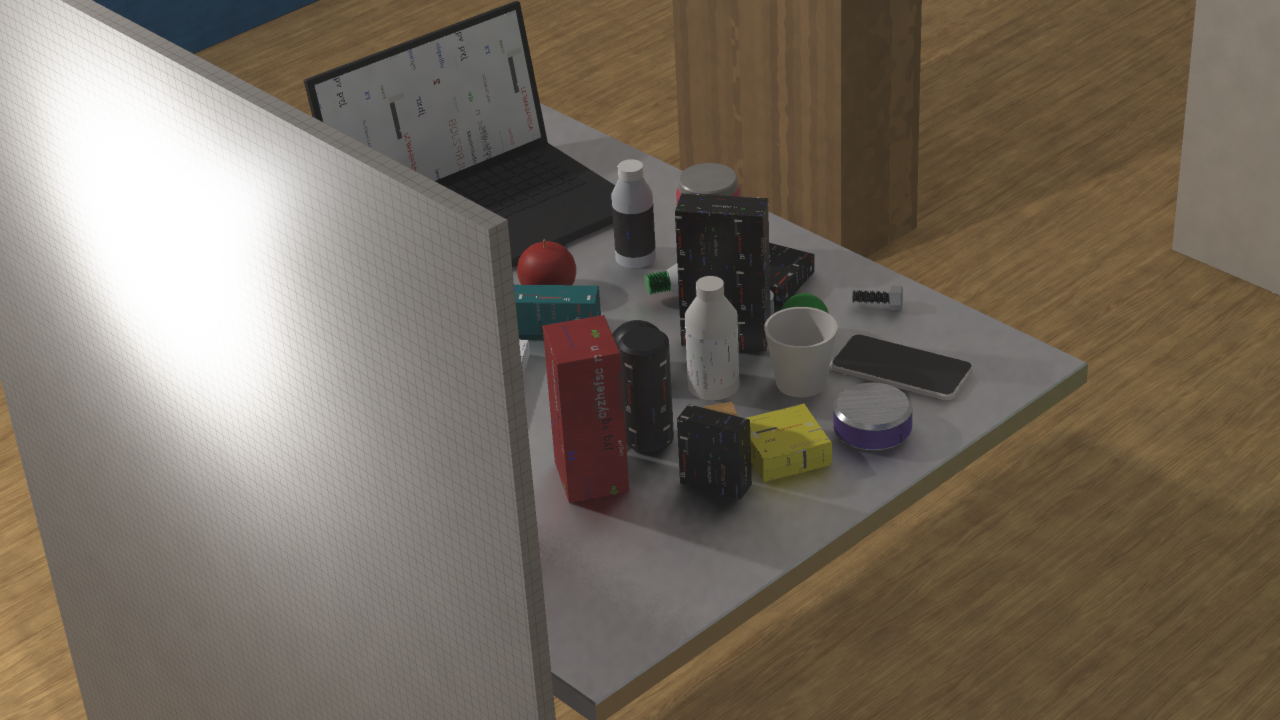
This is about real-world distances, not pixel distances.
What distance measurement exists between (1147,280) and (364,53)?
180.3cm

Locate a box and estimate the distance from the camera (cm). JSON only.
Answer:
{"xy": [586, 408], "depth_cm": 235.6}

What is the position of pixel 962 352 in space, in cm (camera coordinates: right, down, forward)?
(36.5, -0.9, 261.0)

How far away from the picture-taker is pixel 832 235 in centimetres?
411.1

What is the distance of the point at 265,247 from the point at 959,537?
5.565ft

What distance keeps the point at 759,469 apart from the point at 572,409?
222 mm

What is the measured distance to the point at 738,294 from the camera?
259.1 cm

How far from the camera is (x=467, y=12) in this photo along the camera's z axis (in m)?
5.09

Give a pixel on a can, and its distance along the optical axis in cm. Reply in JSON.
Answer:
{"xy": [647, 389], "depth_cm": 243.1}

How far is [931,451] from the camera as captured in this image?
8.077 ft

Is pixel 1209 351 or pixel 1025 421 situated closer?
pixel 1025 421

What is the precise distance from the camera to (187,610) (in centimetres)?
261.9

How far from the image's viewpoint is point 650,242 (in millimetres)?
2779

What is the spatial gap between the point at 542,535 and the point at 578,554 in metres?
0.05

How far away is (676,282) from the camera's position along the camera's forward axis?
2.70 metres

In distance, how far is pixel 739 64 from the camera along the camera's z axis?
4.09 m

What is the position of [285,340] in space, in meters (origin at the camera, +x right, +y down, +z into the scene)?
(-0.329, -0.018, 2.140)

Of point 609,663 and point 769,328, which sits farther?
point 769,328
